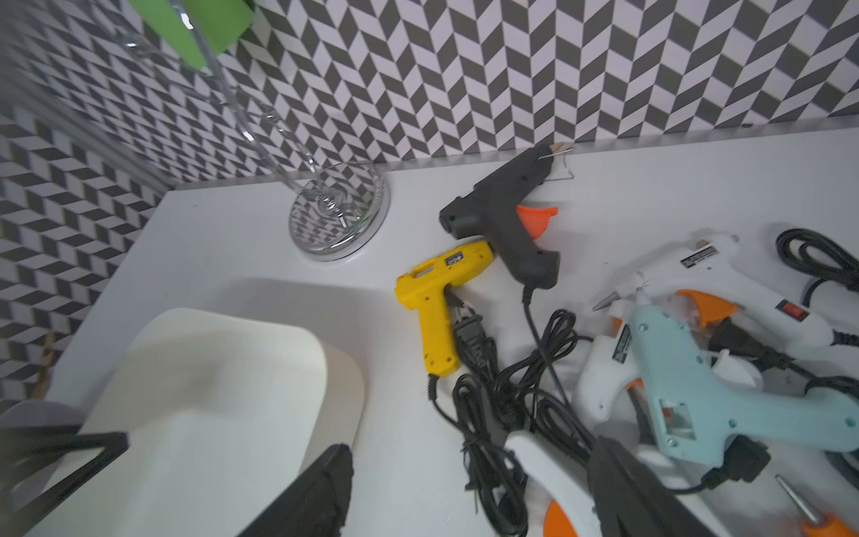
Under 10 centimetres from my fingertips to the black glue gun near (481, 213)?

No.

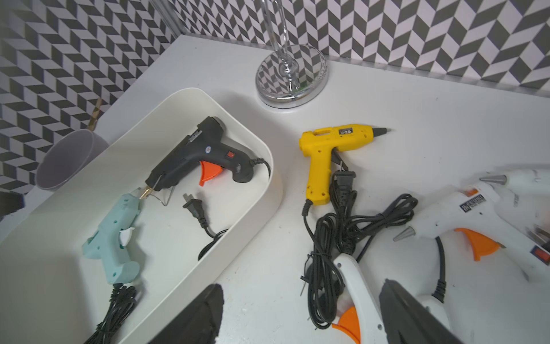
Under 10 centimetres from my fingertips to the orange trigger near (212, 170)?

No.

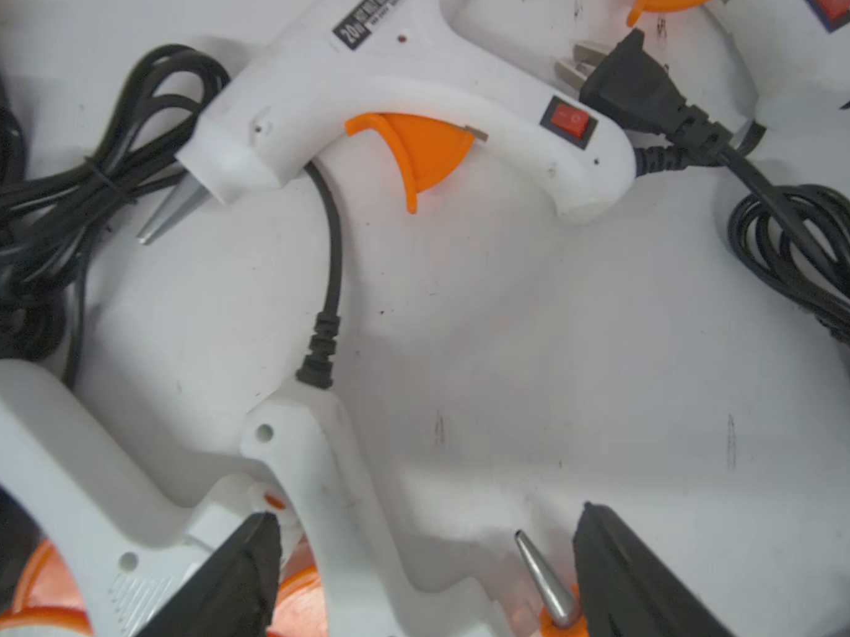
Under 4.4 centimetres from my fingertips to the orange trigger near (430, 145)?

No.

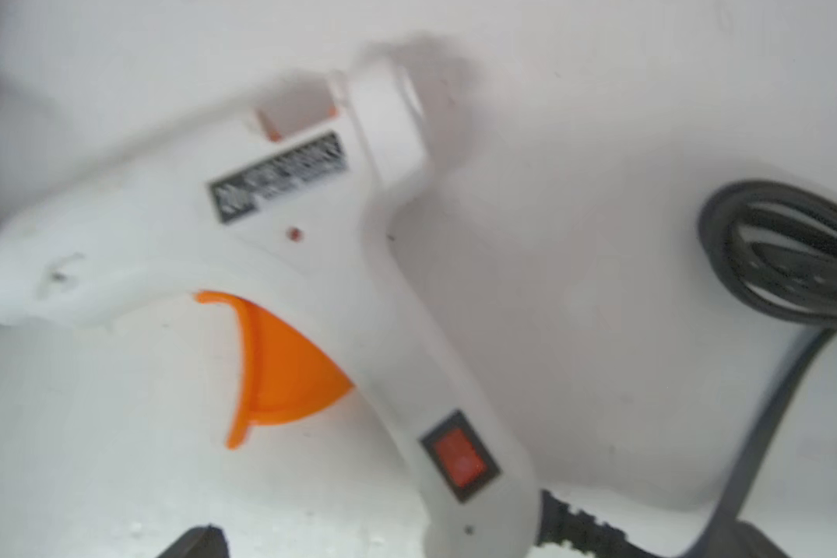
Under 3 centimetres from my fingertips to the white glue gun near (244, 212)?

No.

